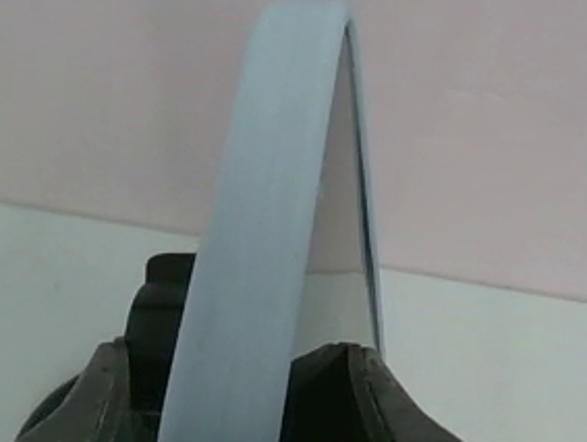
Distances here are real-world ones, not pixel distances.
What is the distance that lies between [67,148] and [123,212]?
0.161ft

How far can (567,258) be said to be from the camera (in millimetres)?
396

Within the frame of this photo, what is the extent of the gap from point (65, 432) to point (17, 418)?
24.7cm

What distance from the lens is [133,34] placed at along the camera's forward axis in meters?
0.278

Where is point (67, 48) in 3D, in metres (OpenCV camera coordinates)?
(-0.079, -0.060, 0.284)

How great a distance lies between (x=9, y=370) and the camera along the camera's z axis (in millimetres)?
334

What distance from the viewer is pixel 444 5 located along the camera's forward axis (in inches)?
10.48

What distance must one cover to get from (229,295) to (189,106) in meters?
0.228

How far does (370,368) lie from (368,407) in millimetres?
20

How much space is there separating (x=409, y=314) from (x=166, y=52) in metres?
0.187

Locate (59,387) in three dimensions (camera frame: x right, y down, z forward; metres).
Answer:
(-0.100, 0.070, 0.336)

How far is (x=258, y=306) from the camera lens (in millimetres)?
90

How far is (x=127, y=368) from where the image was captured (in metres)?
0.130

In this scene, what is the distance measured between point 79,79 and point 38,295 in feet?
0.351

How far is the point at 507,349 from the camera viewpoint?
40.8cm

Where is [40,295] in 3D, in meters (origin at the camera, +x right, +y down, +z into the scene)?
(-0.112, 0.033, 0.354)

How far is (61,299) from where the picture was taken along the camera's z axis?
14.01 inches

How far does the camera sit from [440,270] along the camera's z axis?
409mm
